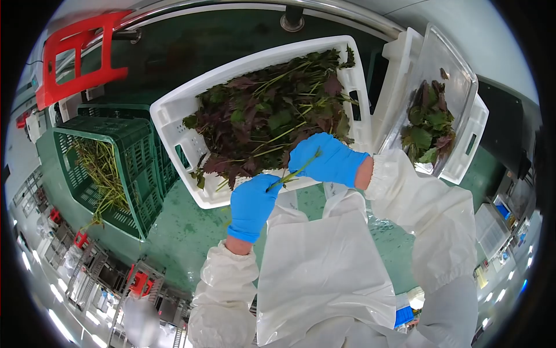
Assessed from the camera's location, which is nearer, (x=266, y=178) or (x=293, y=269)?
(x=266, y=178)

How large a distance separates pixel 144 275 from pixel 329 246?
111.09 inches

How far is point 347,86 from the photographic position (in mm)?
403

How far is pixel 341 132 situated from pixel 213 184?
46.8cm

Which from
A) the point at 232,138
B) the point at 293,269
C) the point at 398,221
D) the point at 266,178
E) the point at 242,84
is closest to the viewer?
the point at 398,221

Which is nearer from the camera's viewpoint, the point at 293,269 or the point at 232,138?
the point at 293,269

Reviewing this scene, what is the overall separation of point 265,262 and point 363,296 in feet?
1.032

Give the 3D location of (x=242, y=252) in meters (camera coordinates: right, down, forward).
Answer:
(-0.057, 0.134, 0.269)

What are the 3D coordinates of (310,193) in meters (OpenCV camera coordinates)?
(0.200, 0.137, 1.042)

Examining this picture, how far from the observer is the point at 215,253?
271mm

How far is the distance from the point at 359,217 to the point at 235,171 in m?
0.449

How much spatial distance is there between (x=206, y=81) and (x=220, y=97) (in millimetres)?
172

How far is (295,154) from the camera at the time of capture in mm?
317

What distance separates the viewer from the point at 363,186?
0.834 ft

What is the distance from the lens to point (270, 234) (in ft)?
2.012

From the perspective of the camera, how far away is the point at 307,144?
1.019 feet

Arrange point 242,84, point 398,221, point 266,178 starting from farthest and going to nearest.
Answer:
1. point 242,84
2. point 266,178
3. point 398,221

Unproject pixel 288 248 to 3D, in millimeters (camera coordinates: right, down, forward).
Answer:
(37, 237, 507)

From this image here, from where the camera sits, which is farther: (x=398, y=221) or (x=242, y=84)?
(x=242, y=84)

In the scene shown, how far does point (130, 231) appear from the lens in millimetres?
529

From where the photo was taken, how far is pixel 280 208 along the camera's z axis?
0.671m

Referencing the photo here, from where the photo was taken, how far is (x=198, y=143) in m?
0.575

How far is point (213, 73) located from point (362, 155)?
0.387 meters
